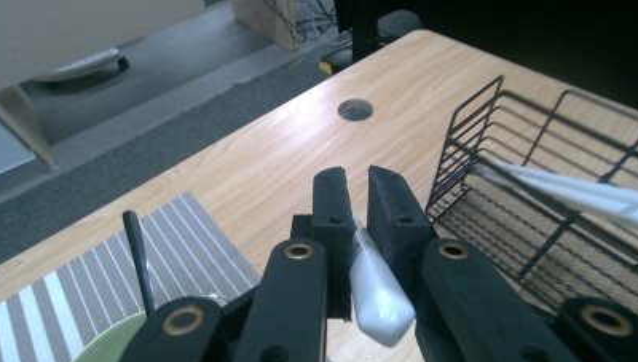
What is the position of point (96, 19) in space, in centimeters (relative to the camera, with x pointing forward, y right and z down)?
(117.6, -76.3, -55.3)

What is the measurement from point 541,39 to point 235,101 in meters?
1.159

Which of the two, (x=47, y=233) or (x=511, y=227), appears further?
(x=47, y=233)

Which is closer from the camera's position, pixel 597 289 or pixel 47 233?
pixel 597 289

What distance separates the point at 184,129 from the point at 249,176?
1.118m

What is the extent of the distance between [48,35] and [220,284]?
125.3 centimetres

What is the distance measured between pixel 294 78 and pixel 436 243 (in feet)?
5.259

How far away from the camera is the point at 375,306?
0.069 meters

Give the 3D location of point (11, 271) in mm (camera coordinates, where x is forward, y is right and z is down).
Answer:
(357, -316, 94)

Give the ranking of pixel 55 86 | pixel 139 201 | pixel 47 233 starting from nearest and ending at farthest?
pixel 139 201
pixel 47 233
pixel 55 86

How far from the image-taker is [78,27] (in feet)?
3.796

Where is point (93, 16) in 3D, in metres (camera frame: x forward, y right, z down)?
(1.163, -0.766, -0.558)

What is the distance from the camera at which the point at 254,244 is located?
1.173 ft

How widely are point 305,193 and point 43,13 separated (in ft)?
3.994

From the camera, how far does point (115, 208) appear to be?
15.83 inches

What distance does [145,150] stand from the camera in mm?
1344

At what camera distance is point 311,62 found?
168.0cm

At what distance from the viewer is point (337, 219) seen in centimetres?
7.9

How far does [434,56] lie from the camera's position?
21.98 inches

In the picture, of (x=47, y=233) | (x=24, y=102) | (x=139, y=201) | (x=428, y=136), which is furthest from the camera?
(x=24, y=102)

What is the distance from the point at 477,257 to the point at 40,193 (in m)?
1.557

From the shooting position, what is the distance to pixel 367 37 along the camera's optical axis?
154.2 cm

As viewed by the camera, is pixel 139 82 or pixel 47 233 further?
pixel 139 82
